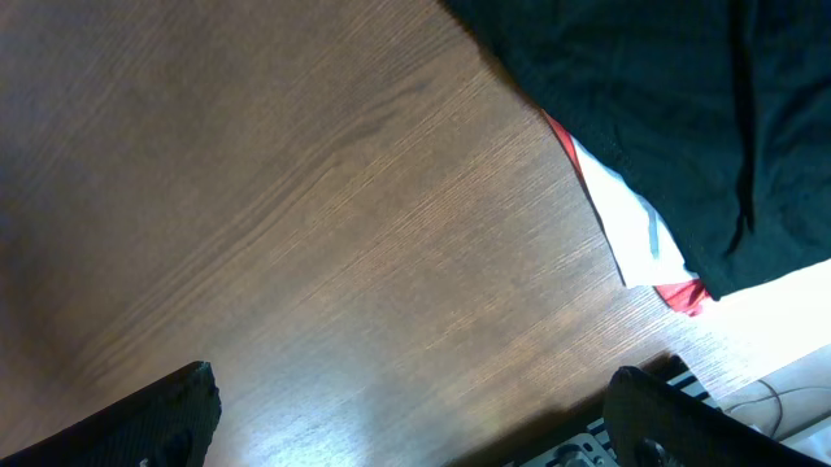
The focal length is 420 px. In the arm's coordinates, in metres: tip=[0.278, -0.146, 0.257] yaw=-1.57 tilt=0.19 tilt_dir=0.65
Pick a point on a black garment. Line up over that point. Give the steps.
Black garment: pixel (682, 83)
Going straight down, the gripper lands at: (450, 185)
Offset right in the image ~ 0.158 m
Offset up in the image ~ 0.080 m
Image right, in the arm's axes = (cos(yaw), sin(yaw)) = (cos(-1.57), sin(-1.57)) = (0.001, -1.000)
Image up, in the arm's axes = (-sin(yaw), cos(yaw)) = (1.000, 0.001)
Move = offset right * image right + offset up * image up = 0.158 * (0.001, -1.000) + 0.080 * (1.000, 0.001) = (0.080, -0.158) m
Goal = tip + move = (0.278, -0.146) + (0.080, -0.158) = (0.358, -0.304) m
Distance to move = sqrt(0.080**2 + (-0.158)**2) = 0.177 m
Lined up already (within 0.02 m)? 0.177 >= 0.02, so no
